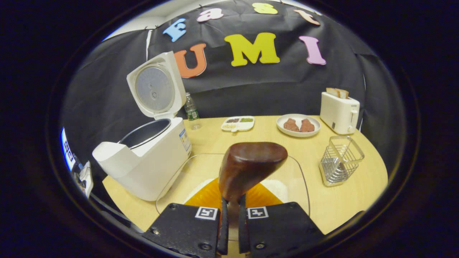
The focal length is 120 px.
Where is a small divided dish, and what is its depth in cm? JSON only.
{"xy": [237, 123], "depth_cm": 56.6}
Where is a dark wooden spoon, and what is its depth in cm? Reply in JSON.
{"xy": [250, 166], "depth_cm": 5.9}
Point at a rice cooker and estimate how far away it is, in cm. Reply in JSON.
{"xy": [143, 161], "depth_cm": 17.1}
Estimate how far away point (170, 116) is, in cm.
34.7
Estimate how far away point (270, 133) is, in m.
0.45
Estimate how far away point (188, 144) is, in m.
0.35
